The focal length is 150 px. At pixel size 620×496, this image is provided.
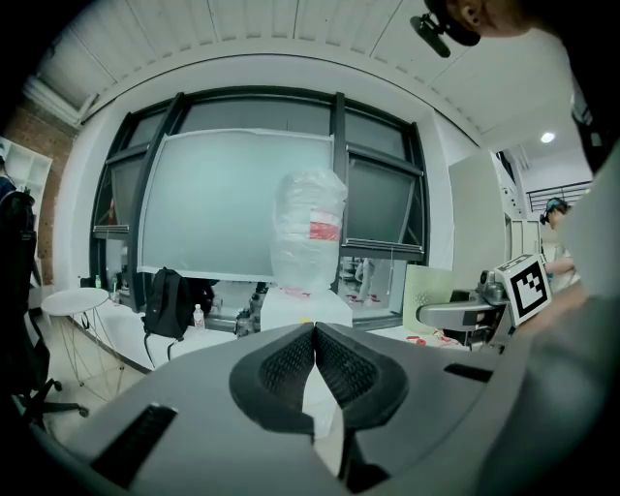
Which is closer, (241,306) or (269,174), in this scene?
(269,174)

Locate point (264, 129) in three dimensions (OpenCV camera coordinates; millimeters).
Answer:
(-395, -1011, 1002)

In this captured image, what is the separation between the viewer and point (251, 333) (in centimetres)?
82.4

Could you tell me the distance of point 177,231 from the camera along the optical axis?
35.61 inches

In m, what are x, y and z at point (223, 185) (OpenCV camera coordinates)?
(-0.671, -0.482, 0.962)

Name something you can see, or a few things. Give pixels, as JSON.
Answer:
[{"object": "white water dispenser", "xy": [302, 308]}]

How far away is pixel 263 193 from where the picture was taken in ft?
3.328

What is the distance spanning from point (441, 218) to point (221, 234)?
5.933 feet

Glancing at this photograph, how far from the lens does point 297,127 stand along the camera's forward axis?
3.604 ft

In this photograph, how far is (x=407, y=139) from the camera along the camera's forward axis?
1285 mm

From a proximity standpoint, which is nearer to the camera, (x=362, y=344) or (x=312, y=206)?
(x=362, y=344)

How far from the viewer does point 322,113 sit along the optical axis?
113.9cm

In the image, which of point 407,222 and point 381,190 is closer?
point 381,190

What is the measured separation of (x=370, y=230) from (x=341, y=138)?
816mm

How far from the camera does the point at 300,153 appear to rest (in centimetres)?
105.4

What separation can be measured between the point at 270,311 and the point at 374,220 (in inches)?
44.76

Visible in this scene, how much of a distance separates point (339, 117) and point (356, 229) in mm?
1007

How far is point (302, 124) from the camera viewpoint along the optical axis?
1.106m
